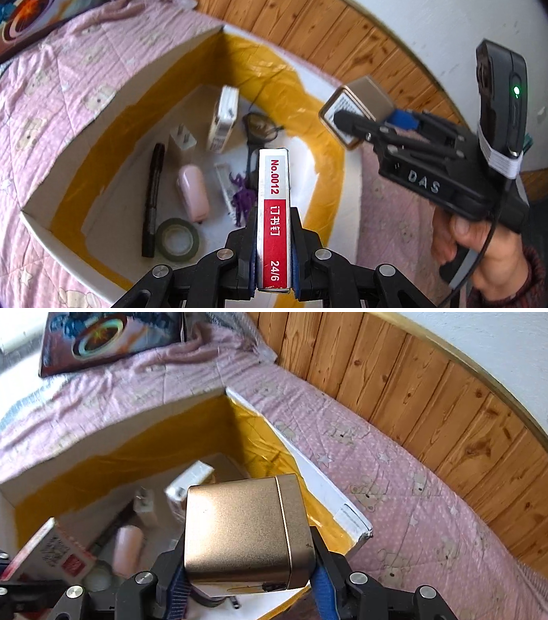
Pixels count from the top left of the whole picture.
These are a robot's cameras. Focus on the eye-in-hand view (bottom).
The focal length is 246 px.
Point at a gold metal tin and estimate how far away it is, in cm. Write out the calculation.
Location: (242, 532)
Edges: (184, 545), (311, 529)
Span in the image = sqrt((311 - 184)^2 + (545 - 529)^2) = 128 px
Real span ≈ 5.1 cm
Distance from the camera = focal length * real span / span in the image = 246 * 5.1 / 128 = 9.8 cm
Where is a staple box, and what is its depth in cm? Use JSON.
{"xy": [51, 552], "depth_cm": 9.9}
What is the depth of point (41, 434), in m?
0.357
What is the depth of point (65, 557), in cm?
10.6
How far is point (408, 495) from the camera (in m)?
0.355
